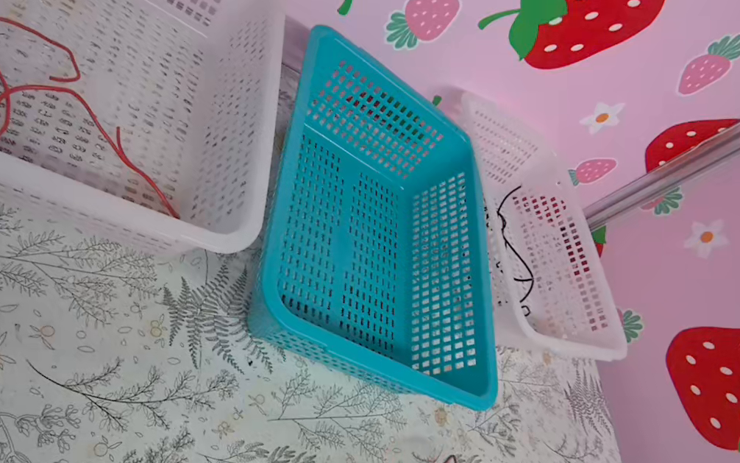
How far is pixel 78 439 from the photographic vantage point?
0.33m

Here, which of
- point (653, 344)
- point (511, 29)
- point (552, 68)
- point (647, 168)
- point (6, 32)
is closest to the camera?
point (6, 32)

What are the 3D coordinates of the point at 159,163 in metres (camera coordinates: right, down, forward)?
(-0.199, -0.058, 0.457)

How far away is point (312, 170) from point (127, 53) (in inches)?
8.84

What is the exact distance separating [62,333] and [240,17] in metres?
0.36

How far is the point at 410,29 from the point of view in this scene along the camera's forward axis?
668 mm

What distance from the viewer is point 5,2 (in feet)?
1.41

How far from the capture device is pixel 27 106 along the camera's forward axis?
15.76 inches

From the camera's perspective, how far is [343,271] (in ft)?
1.83

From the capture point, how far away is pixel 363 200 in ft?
2.09

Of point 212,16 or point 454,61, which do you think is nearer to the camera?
point 212,16

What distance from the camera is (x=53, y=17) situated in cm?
45.3

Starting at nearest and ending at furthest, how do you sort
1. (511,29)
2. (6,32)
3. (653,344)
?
1. (6,32)
2. (511,29)
3. (653,344)

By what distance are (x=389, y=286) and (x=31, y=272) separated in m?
0.37

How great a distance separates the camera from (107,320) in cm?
37.3

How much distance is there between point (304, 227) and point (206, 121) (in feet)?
0.48

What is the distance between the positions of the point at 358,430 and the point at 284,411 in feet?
0.28

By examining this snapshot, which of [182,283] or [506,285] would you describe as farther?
[506,285]

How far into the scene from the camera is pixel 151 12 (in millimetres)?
537

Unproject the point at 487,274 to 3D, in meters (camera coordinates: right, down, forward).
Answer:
(0.127, 0.048, 0.552)

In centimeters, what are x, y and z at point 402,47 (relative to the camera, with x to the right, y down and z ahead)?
(4.0, -22.7, 68.8)

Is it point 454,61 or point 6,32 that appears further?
point 454,61

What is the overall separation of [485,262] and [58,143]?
431 millimetres
